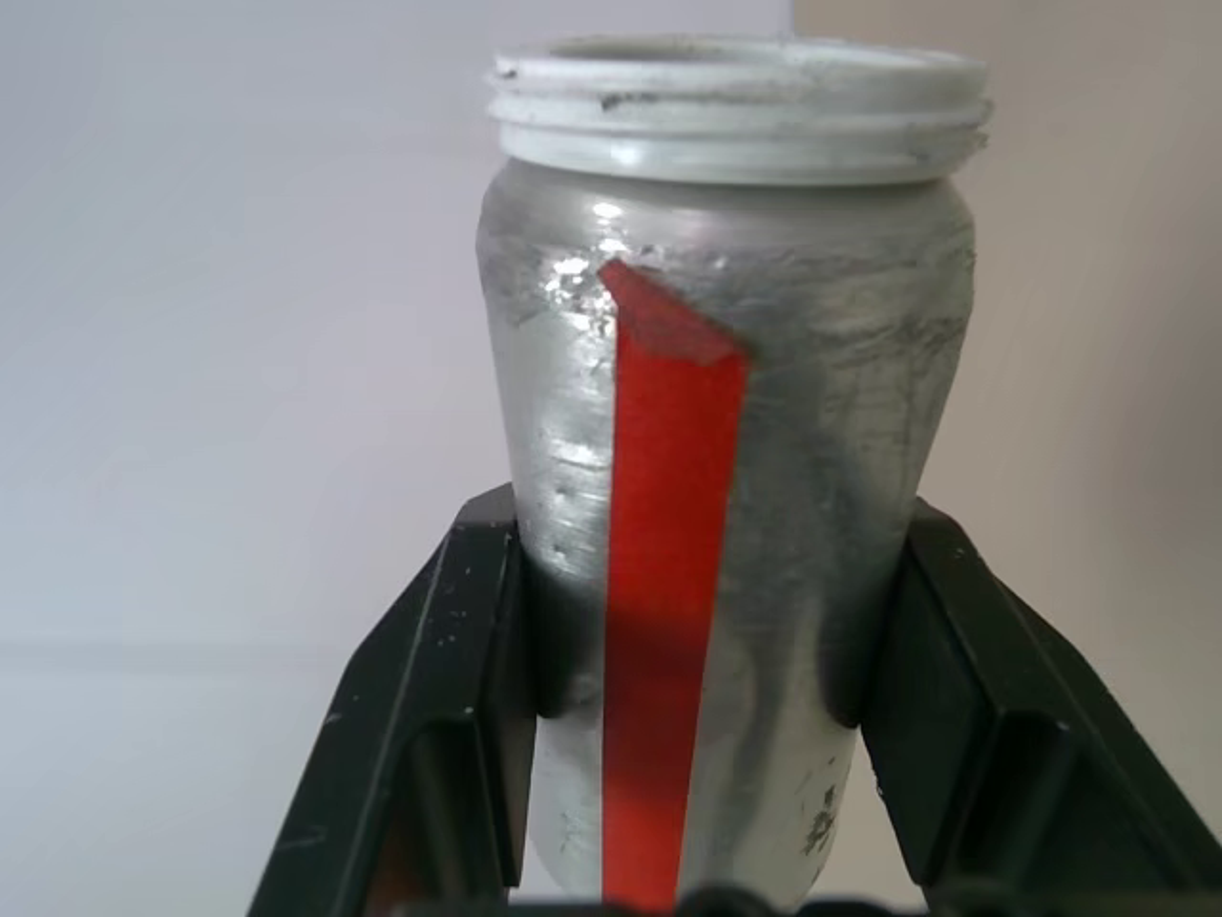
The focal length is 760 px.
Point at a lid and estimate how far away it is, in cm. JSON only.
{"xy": [652, 106], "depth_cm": 5.3}
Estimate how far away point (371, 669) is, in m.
0.063
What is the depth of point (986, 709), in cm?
6.0
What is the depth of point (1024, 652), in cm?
6.4
